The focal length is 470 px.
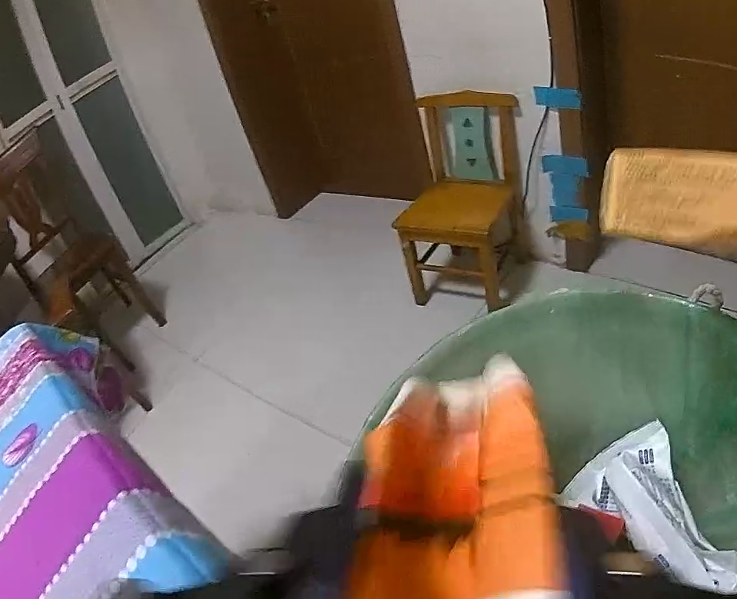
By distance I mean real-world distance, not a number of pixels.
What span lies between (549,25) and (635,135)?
407mm

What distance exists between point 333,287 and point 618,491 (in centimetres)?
130.0

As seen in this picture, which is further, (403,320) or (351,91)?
(351,91)

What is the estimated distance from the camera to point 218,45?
1557 mm

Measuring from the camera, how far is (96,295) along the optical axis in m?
1.916

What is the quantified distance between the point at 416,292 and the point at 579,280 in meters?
0.445

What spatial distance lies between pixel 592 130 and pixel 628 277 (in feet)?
1.352

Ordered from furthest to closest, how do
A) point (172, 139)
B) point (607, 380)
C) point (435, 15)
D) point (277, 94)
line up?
point (172, 139)
point (277, 94)
point (435, 15)
point (607, 380)

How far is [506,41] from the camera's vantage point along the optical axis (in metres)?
0.945

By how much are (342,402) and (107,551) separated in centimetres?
94.7

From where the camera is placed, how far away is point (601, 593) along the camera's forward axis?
0.194 feet

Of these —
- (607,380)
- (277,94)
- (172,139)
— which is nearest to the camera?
(607,380)

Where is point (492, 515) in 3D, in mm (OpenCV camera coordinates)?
(23, 41, 81)

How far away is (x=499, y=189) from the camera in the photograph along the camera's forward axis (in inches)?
45.48

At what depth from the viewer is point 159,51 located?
181.7cm

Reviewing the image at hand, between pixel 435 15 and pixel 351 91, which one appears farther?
pixel 351 91

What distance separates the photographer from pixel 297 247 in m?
1.772

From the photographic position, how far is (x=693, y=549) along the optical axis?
177 mm

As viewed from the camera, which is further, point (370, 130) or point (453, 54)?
point (370, 130)

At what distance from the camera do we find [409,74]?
1.183 metres

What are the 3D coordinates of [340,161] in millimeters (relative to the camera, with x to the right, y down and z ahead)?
(-124, -560, 1863)

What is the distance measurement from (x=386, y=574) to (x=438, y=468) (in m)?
0.029

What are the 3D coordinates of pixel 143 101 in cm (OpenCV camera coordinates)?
(-109.8, -95.2, 192.9)
